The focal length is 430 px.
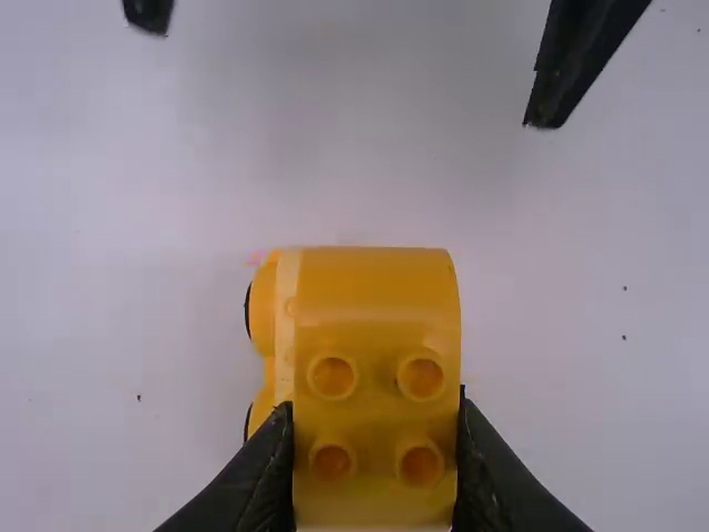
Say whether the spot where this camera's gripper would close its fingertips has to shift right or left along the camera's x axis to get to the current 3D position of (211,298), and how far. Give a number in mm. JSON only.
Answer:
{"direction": "left", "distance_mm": 67}

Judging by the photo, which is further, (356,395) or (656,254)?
(656,254)

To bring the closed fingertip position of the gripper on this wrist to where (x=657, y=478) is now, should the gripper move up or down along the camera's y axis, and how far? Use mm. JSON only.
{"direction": "down", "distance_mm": 49}

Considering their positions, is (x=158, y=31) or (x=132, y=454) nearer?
(x=158, y=31)

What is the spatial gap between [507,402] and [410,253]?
11.3 cm

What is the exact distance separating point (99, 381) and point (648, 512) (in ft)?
0.768

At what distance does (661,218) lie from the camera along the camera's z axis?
0.184 metres

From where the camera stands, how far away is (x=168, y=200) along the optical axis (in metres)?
0.195

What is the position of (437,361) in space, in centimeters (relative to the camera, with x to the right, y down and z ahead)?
(1.3, 1.7, 7.8)

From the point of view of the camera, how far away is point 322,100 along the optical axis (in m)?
0.197

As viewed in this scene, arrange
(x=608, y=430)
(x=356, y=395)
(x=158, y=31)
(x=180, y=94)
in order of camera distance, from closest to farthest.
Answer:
(x=356, y=395) → (x=158, y=31) → (x=608, y=430) → (x=180, y=94)

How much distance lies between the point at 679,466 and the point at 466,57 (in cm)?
19.5

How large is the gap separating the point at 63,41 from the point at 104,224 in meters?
0.094

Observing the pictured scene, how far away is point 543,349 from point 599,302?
3.2cm

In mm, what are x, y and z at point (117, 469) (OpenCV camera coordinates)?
(-104, 84, 181)

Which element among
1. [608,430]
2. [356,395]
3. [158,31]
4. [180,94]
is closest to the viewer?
[356,395]

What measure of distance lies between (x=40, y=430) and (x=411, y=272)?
191mm

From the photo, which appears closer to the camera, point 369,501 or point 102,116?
point 369,501

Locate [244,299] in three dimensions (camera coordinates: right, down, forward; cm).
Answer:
(-5.2, 1.3, 18.8)

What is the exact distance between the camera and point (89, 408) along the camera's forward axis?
0.607 feet

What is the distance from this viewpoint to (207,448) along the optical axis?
181 millimetres

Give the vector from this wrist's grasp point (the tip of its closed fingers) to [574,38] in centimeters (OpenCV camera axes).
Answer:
(4.7, -8.7, 0.2)

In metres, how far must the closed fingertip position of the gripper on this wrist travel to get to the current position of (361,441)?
0.016

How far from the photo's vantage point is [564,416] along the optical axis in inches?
6.95

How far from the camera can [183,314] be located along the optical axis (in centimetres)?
18.8

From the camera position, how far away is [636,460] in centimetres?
17.3

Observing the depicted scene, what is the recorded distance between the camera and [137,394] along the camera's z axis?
185 mm
